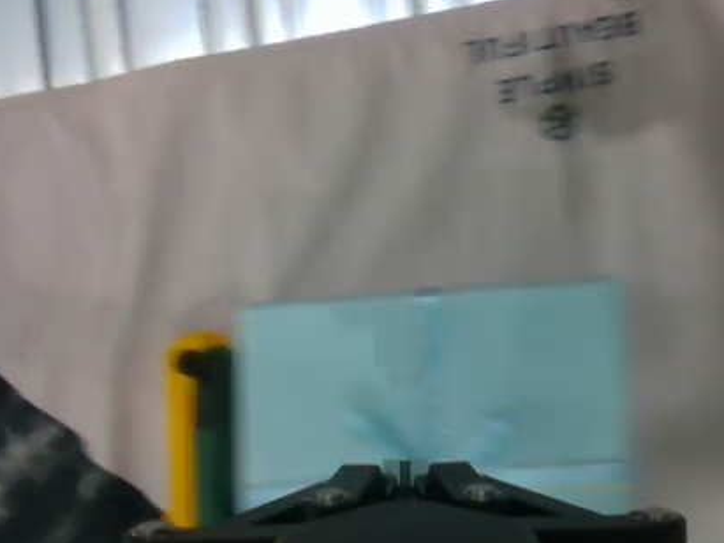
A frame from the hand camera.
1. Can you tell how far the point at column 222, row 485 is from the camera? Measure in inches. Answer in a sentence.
Relative to the camera, the point at column 222, row 485 sits at a depth of 14 in.
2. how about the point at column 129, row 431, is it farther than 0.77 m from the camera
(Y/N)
N.
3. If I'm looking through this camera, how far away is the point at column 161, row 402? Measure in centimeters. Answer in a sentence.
The distance between the lens and the point at column 161, row 402 is 39 cm.
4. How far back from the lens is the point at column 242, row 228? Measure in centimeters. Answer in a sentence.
The camera is separated from the point at column 242, row 228 by 39 cm.
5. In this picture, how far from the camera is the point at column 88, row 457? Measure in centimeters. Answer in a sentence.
From the lens, the point at column 88, row 457 is about 39 cm away.
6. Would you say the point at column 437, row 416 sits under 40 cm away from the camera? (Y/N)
Y.
